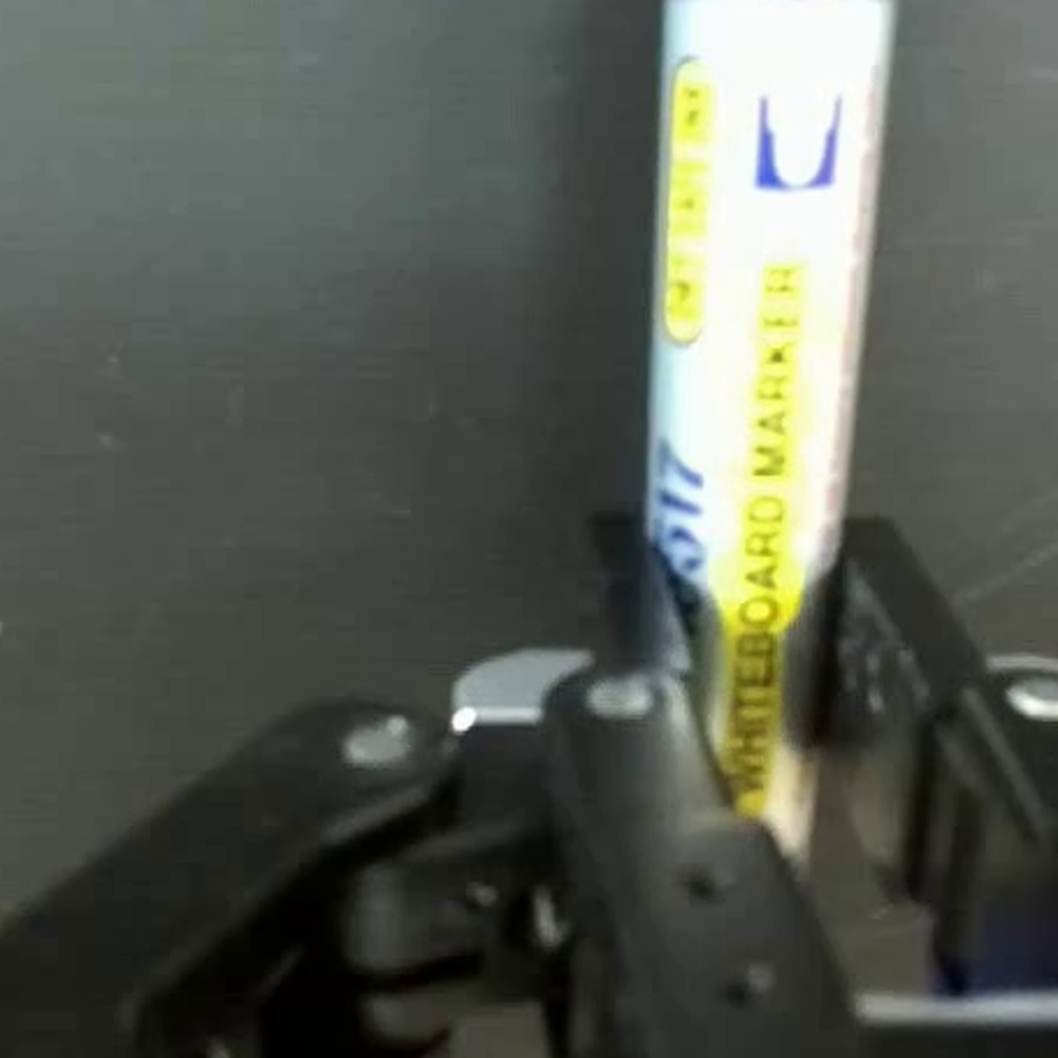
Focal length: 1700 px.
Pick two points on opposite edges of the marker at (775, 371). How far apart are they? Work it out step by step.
Physical size ~ 1.8 cm
Edge pixels: (652, 364), (854, 376)
Apparent size = sqrt((854 - 652)**2 + (376 - 364)**2) = 202 px
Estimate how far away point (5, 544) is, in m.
0.178
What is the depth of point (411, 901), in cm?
11.8
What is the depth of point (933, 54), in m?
0.166
